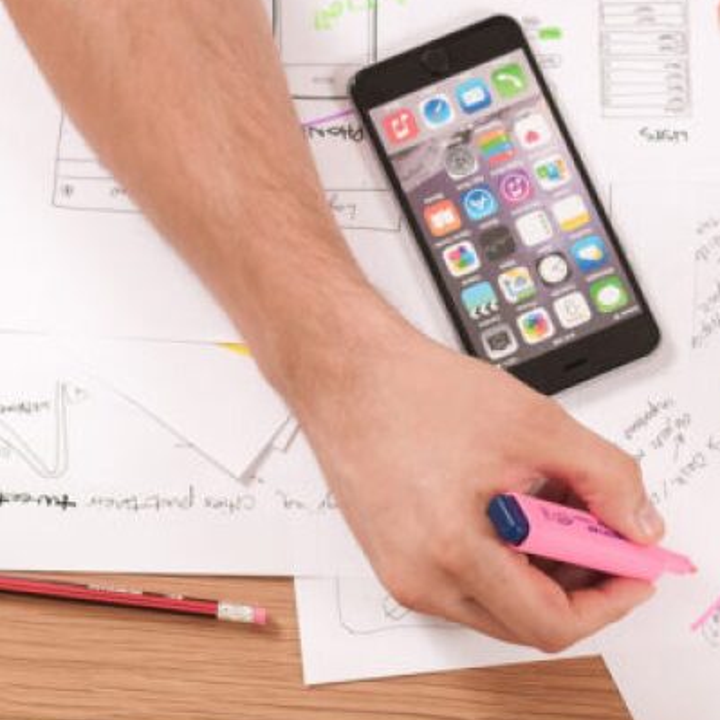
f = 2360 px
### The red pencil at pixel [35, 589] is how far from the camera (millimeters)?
885mm.

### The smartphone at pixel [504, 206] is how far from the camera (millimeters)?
908mm.

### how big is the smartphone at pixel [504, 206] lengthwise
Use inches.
6in.

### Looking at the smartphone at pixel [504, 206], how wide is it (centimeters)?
7cm.

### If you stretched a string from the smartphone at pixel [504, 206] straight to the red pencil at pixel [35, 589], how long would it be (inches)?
9in.

